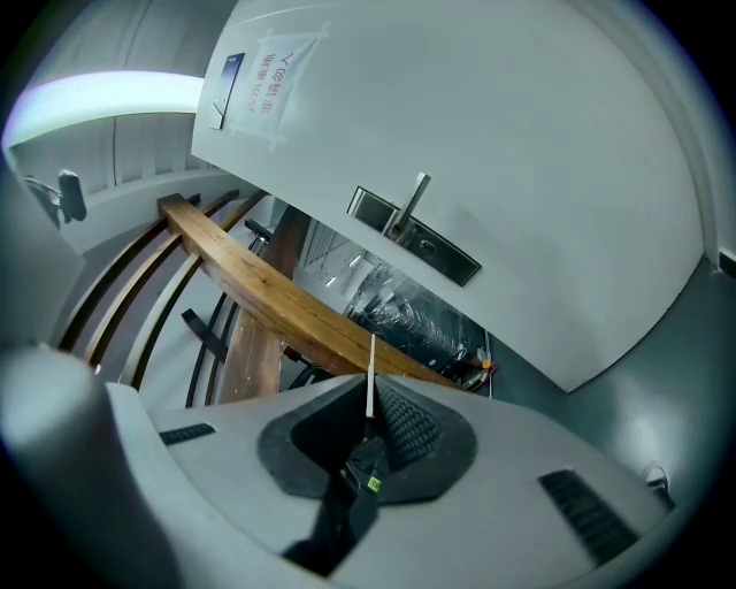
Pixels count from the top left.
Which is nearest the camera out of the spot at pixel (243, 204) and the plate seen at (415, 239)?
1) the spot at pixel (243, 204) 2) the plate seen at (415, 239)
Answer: 2)
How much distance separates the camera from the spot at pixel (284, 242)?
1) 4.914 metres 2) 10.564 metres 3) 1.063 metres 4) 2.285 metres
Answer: 3)
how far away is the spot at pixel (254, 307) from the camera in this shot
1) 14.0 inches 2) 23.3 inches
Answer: 2)
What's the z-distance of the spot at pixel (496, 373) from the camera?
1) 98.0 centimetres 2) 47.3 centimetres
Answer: 1)
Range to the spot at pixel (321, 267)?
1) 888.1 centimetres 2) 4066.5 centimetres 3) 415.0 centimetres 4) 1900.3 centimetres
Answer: 3)
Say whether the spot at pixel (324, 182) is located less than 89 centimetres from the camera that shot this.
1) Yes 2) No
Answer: 1)
